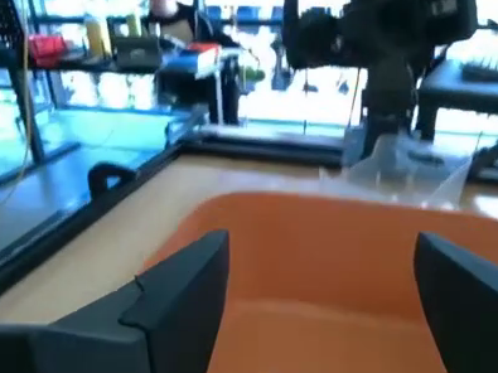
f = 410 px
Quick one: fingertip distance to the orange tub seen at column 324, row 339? 0.289 metres
